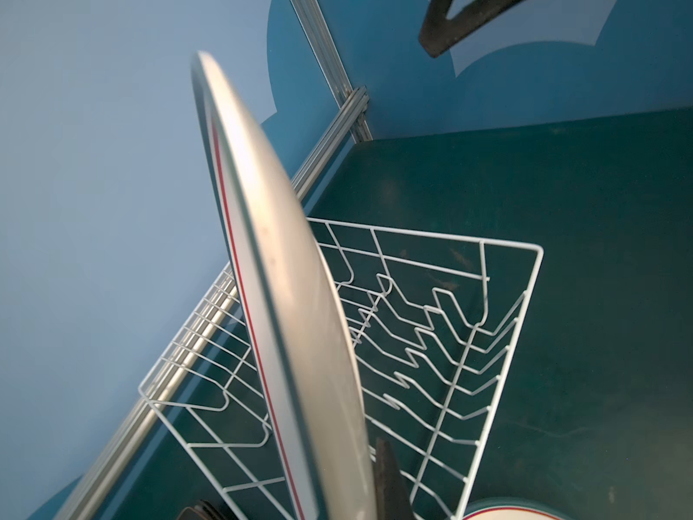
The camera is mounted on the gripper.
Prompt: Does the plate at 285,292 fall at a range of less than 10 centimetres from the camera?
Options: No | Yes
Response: Yes

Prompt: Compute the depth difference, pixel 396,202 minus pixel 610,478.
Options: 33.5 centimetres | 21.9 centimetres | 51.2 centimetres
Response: 33.5 centimetres

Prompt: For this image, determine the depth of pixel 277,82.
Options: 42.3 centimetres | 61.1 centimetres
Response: 61.1 centimetres

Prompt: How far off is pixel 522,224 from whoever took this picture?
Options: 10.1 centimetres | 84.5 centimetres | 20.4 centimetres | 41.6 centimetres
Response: 41.6 centimetres

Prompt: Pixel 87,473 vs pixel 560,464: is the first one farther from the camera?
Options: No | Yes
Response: Yes

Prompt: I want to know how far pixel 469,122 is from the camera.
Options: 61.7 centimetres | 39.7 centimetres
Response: 61.7 centimetres

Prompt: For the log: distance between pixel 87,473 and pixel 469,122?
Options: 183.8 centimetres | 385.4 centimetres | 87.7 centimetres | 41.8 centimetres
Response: 87.7 centimetres

